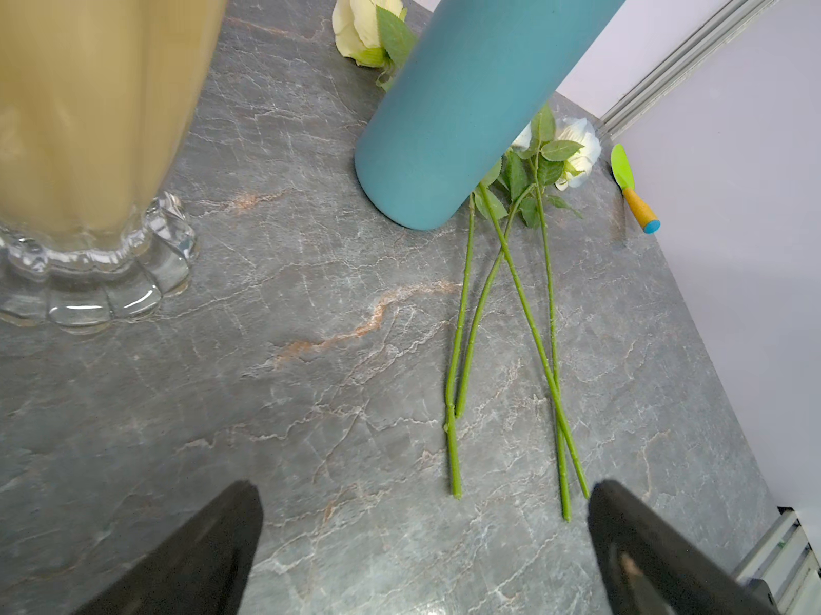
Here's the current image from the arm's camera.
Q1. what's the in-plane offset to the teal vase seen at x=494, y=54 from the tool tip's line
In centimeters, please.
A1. right: 4.2 and up: 11.7

